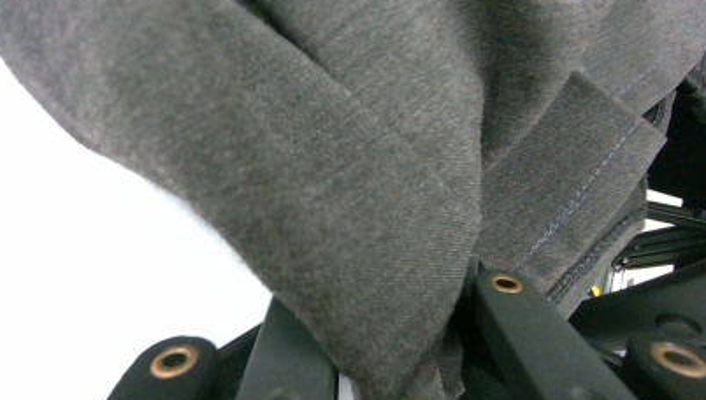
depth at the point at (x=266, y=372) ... 5.2 centimetres
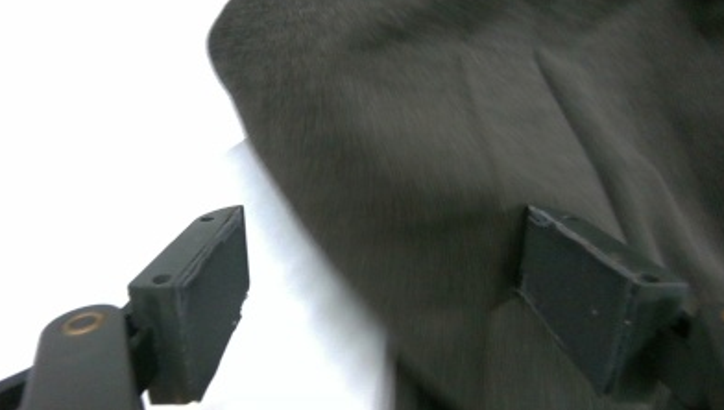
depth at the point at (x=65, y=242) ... 13.7 centimetres
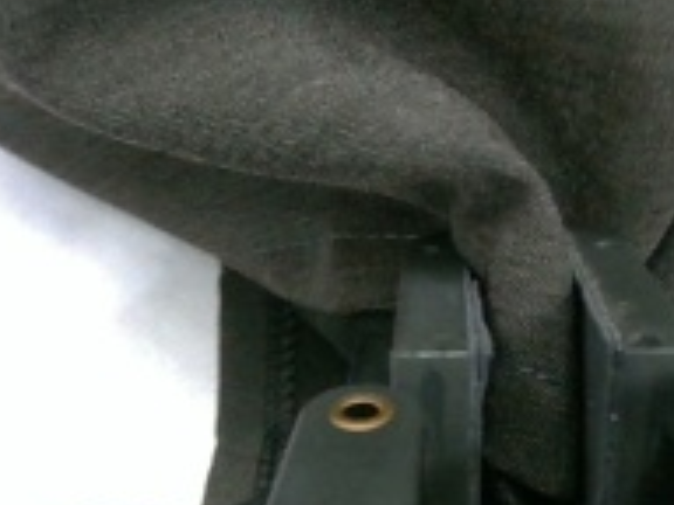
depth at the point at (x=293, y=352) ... 12.4 centimetres
